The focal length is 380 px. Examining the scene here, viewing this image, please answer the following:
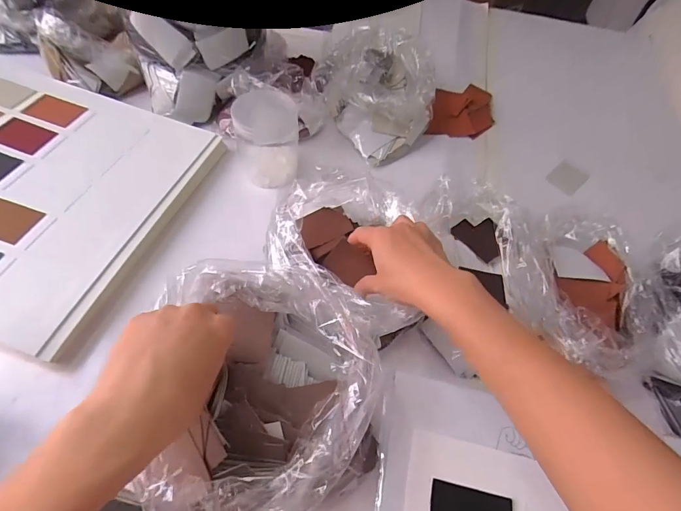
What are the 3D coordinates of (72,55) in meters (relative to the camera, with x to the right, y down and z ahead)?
(-0.398, -0.297, 0.562)

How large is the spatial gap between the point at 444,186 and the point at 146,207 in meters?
0.37

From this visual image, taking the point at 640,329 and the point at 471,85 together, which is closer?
the point at 640,329

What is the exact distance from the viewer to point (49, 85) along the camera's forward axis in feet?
1.82

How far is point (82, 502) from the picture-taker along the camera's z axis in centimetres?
18.8

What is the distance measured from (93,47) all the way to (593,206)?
42.70 inches

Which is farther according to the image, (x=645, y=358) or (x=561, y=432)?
(x=645, y=358)

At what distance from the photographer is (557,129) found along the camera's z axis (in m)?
1.05

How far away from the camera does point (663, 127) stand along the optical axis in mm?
768

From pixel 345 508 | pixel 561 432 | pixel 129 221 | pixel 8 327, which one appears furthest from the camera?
pixel 129 221

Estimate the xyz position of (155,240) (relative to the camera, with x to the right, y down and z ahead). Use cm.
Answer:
(-23.0, -1.8, 47.0)

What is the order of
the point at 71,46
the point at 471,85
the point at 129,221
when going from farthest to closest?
the point at 471,85 → the point at 71,46 → the point at 129,221

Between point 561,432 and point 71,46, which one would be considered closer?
point 561,432

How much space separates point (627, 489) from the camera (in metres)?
0.19

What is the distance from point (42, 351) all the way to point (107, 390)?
0.739ft

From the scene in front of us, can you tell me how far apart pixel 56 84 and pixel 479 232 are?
655 millimetres

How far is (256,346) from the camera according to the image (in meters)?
0.33

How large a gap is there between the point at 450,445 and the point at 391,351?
3.98 inches

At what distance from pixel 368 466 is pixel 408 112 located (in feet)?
1.55

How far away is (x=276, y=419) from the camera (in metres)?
0.32

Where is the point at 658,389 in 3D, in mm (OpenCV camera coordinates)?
(341, 143, 406)

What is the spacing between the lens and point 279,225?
16.41 inches

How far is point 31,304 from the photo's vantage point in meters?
0.38
